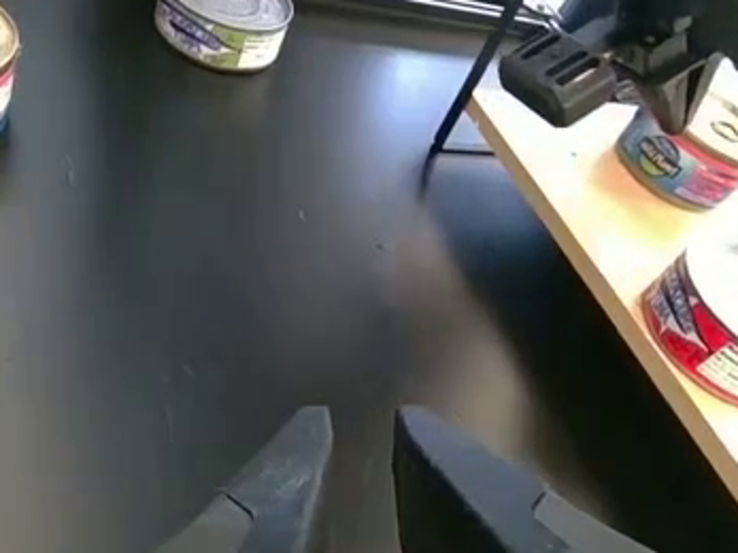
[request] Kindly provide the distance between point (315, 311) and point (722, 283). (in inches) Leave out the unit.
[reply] 7.6
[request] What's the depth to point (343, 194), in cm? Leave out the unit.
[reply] 40.3
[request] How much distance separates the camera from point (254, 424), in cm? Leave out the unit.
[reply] 27.8
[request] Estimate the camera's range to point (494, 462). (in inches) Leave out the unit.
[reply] 3.3
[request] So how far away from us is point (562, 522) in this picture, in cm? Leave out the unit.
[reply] 6.8
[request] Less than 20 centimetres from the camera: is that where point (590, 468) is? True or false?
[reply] False.
